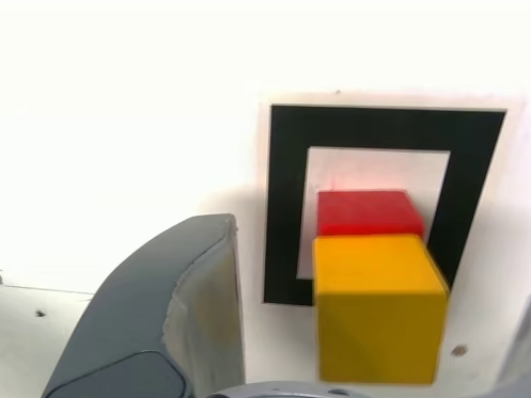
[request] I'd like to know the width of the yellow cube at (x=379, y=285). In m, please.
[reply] 0.041m
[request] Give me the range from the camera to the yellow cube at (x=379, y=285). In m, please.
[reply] 0.135m
